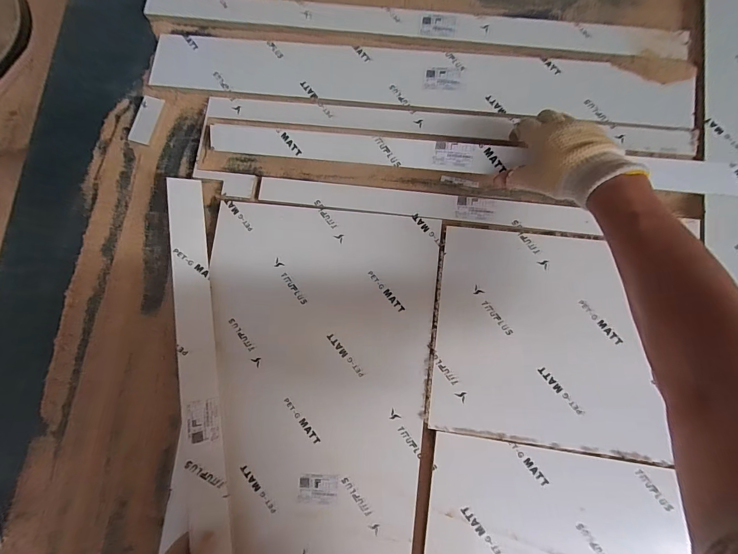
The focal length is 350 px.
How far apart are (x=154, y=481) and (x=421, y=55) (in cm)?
78.4

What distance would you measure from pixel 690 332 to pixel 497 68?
45.6cm

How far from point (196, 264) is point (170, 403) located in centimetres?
21.9

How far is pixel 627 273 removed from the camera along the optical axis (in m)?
0.360

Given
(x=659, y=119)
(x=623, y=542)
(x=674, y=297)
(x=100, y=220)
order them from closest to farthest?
(x=674, y=297) < (x=623, y=542) < (x=659, y=119) < (x=100, y=220)

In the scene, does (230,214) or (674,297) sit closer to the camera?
(674,297)

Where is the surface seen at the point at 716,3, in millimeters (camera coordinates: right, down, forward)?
(518, -407, 522)

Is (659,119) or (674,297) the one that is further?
(659,119)

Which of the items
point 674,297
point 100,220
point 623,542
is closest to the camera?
point 674,297

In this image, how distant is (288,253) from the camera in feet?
1.784

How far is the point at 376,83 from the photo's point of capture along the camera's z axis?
1.849 feet

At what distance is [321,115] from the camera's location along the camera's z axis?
566 millimetres

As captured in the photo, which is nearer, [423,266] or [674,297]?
[674,297]

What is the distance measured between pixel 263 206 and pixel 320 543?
0.494 meters

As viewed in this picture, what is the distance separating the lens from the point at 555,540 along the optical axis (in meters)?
0.455

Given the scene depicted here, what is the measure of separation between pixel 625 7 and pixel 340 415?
2.536 ft

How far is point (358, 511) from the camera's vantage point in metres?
0.482

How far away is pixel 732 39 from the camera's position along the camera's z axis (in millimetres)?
521

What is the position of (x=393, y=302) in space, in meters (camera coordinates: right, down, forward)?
(0.036, 0.038, 0.519)

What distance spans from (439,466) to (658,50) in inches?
26.95

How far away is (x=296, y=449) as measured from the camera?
501 millimetres

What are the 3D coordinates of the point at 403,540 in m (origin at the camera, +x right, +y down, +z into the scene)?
(0.046, 0.354, 0.472)

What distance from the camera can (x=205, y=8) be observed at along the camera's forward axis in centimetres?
61.1
